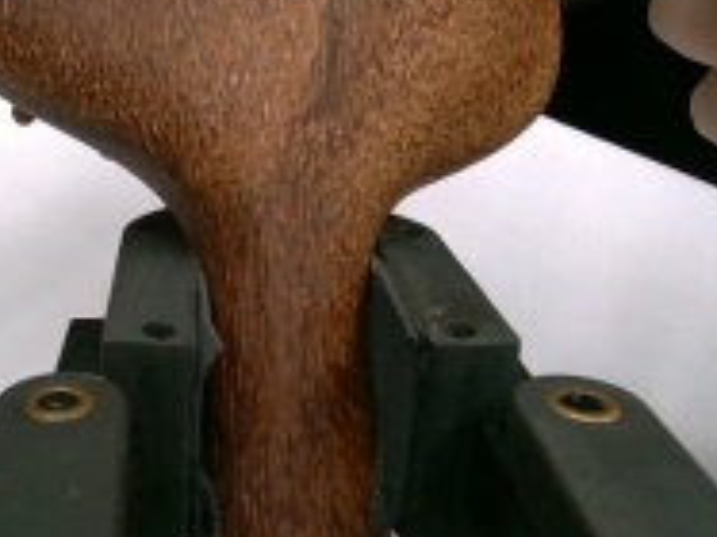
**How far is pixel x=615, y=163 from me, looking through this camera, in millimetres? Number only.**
449

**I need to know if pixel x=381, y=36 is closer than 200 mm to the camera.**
yes

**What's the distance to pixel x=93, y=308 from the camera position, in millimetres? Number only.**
268

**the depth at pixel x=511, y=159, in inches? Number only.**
16.7

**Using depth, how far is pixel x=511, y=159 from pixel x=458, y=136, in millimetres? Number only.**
339

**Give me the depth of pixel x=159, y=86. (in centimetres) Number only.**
8.4

